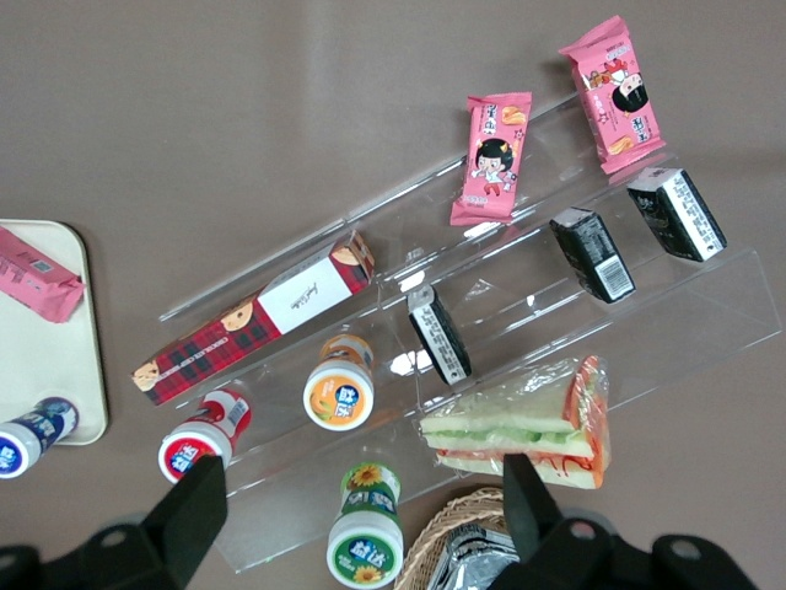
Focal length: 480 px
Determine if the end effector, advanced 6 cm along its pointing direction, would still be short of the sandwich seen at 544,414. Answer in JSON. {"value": true}
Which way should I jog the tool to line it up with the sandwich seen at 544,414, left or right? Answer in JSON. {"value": "right"}
